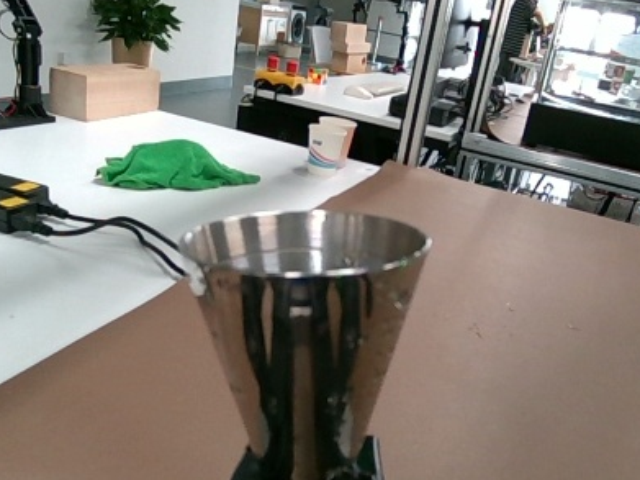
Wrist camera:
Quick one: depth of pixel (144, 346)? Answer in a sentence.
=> Its depth is about 543 millimetres.
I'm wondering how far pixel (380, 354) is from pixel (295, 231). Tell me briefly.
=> Close to 39 millimetres.
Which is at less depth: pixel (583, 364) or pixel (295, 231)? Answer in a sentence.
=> Pixel (295, 231) is nearer the lens.
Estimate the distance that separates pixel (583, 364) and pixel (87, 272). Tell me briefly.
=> ~521 millimetres
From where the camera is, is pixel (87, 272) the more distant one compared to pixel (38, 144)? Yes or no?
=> no
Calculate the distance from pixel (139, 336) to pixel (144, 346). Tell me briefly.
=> Around 17 millimetres.
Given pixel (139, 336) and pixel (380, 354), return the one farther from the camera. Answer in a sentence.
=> The more distant is pixel (139, 336).
